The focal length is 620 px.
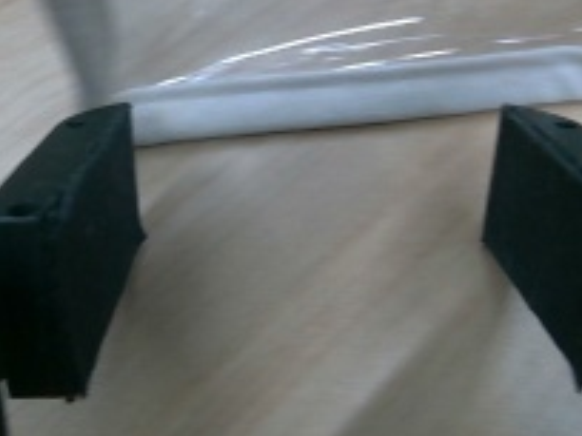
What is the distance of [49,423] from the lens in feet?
0.315

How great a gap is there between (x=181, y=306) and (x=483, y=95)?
6.7cm

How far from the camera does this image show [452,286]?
10.6cm

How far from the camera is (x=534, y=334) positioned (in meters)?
0.104

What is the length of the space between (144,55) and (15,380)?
2.65 inches

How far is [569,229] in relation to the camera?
0.076m

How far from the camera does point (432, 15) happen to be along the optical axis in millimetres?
124

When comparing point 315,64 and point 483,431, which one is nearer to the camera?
point 483,431

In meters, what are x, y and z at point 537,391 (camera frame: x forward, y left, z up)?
(0.101, -0.039, -0.027)

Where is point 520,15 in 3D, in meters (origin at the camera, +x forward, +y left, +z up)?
(0.126, -0.047, 0.042)

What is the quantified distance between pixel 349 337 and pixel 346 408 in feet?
0.036

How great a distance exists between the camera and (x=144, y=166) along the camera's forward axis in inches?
4.36

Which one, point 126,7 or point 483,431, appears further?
point 126,7

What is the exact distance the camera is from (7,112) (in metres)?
0.113

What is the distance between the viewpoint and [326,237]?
108mm

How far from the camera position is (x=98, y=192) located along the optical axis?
0.265ft

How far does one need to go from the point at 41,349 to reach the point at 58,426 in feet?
0.098

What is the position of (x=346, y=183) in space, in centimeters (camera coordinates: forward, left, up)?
(11.1, -1.0, 0.6)

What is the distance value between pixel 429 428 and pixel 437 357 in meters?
0.011

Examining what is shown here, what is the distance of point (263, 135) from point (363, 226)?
2.5cm
